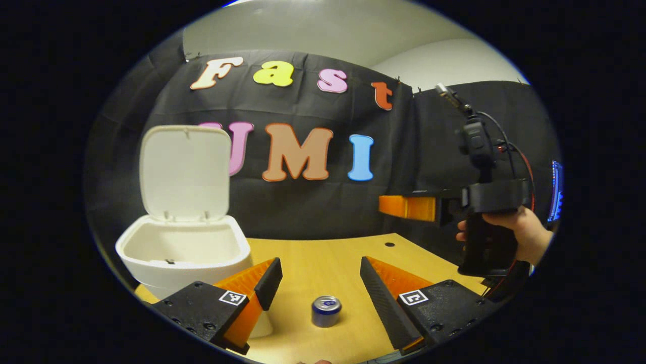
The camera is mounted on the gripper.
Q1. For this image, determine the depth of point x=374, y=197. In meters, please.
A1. Somewhere near 0.863 meters.

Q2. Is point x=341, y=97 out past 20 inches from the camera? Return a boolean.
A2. true

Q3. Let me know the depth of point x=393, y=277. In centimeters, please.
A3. Somewhere near 9.1 centimeters.

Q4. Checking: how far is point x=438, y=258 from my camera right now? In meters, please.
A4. Somewhere near 0.455 meters.

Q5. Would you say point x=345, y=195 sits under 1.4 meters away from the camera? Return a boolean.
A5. true

